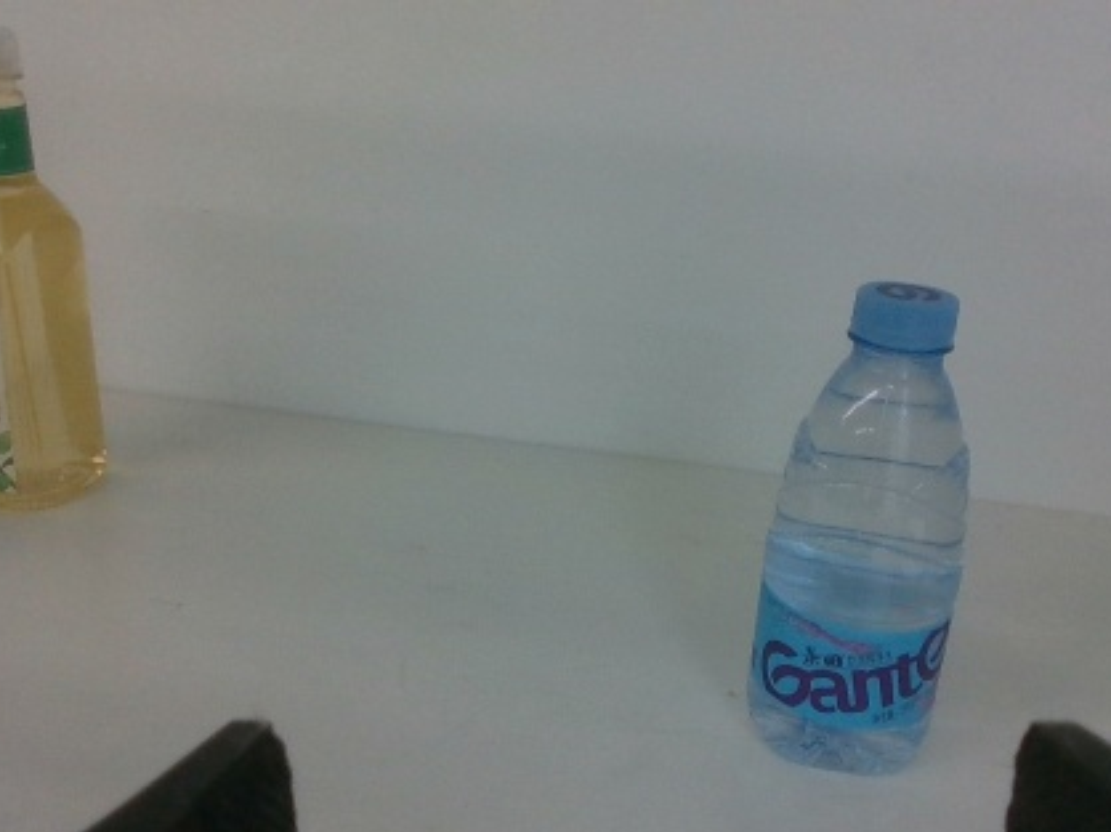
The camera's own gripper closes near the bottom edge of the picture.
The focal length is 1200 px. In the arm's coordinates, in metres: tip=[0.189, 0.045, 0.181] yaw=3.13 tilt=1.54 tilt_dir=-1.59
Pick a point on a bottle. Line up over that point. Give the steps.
Bottle: pixel (870, 519)
Where the gripper would land: below the picture
Gap right in the picture: about 0.084 m
Gap up in the picture: about 0.245 m
Picture right, in the arm's axes = (cos(yaw), sin(yaw)) = (cos(3.13), sin(3.13)) = (-1.000, 0.012)
Picture up, in the arm's axes = (-sin(yaw), cos(yaw)) = (-0.012, -1.000)
Move = gap right * picture right + gap up * picture up = 0.084 * (-1.000, 0.012) + 0.245 * (-0.012, -1.000) = (-0.087, -0.244) m
Goal = tip + move = (0.189, 0.045) + (-0.087, -0.244) = (0.102, -0.199) m
Length of the move = sqrt((-0.087)^2 + (-0.244)^2) = 0.259 m
Lined up to begin with (within 0.02 m)? 0.259 >= 0.02, so no
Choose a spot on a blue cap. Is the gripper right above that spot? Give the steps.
Blue cap: pixel (905, 314)
Where the gripper would land: below the picture
Gap right in the picture: about 0.084 m
Gap up in the picture: about 0.246 m
Picture right, in the arm's axes = (cos(yaw), sin(yaw)) = (cos(3.13), sin(3.13)) = (-1.000, 0.012)
Picture up, in the arm's axes = (-sin(yaw), cos(yaw)) = (-0.012, -1.000)
Move = gap right * picture right + gap up * picture up = 0.084 * (-1.000, 0.012) + 0.246 * (-0.012, -1.000) = (-0.087, -0.245) m
Goal = tip + move = (0.189, 0.045) + (-0.087, -0.245) = (0.102, -0.200) m
Length of the move = sqrt((-0.087)^2 + (-0.245)^2) = 0.260 m
Lined up (within 0.02 m)? 0.260 >= 0.02, so no
